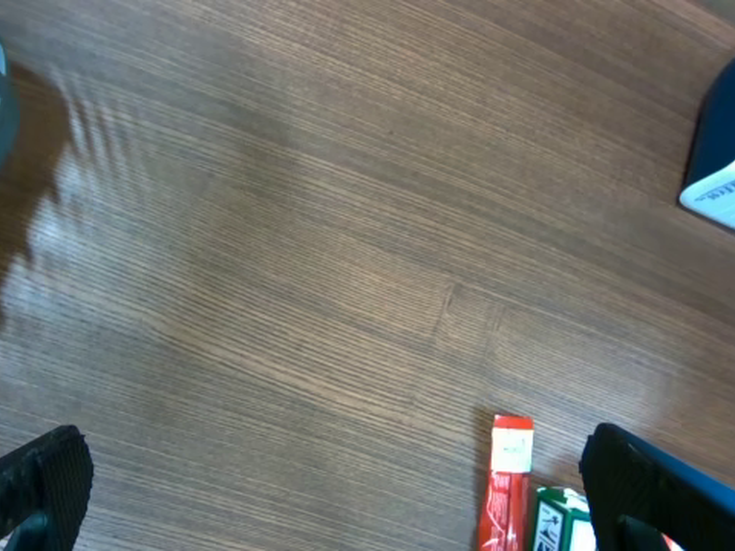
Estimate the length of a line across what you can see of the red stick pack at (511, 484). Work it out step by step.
Actual size ≈ 2.5 cm
Edges: (488, 482), (528, 486)
Apparent size = sqrt((528 - 488)^2 + (486 - 482)^2) = 40 px
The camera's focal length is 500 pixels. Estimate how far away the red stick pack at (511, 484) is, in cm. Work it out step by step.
Depth = focal length * actual size / apparent size = 500 * 2.5 / 40 = 31.2 cm
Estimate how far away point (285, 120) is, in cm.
31.2
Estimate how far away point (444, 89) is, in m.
0.335
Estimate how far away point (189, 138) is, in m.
0.300
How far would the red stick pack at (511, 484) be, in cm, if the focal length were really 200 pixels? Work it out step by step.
Depth = focal length * actual size / apparent size = 200 * 2.5 / 40 = 12.5 cm
